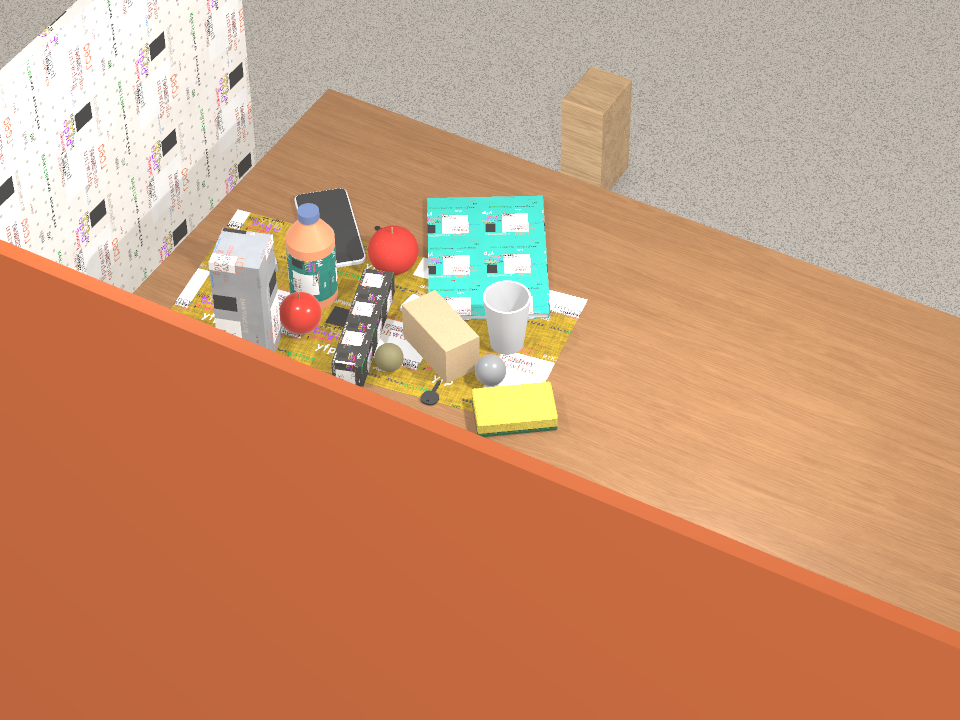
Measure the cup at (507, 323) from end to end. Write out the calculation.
Actual size: about 10.1 cm
Opposite edges: (507, 280), (507, 354)
Size in pixels = 354 - 280 = 74 px
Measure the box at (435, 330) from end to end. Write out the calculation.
Actual size: about 12.6 cm
Opposite edges: (410, 302), (472, 370)
Size in pixels = sqrt((472 - 410)^2 + (370 - 302)^2) = 92 px
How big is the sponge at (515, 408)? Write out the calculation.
Actual size: about 10.8 cm
Opposite edges: (474, 413), (554, 405)
Size in pixels = sqrt((554 - 474)^2 + (413 - 405)^2) = 80 px
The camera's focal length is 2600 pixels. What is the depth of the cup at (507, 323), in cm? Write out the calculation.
Distance from the camera = focal length * actual size / size in pixels = 2600 * 10.1 / 74 = 354.9 cm
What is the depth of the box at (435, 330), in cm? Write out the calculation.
Distance from the camera = focal length * actual size / size in pixels = 2600 * 12.6 / 92 = 356.1 cm
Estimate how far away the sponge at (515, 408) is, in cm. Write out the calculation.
Distance from the camera = focal length * actual size / size in pixels = 2600 * 10.8 / 80 = 351.0 cm
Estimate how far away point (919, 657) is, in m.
2.625
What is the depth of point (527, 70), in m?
5.499
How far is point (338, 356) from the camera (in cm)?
350.4
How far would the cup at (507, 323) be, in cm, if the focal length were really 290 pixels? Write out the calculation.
Distance from the camera = focal length * actual size / size in pixels = 290 * 10.1 / 74 = 39.6 cm
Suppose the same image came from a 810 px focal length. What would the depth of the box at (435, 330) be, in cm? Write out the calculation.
Distance from the camera = focal length * actual size / size in pixels = 810 * 12.6 / 92 = 110.9 cm
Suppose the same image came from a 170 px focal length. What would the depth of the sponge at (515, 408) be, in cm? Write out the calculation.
Distance from the camera = focal length * actual size / size in pixels = 170 * 10.8 / 80 = 23.0 cm
